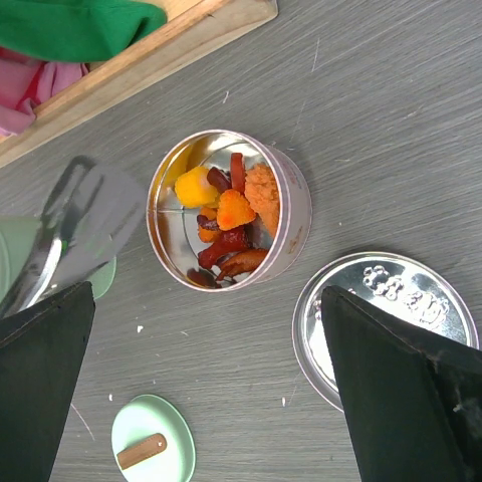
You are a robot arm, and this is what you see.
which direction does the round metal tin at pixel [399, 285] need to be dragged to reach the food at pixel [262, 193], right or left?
Left.
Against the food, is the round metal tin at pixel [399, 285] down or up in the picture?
Down.
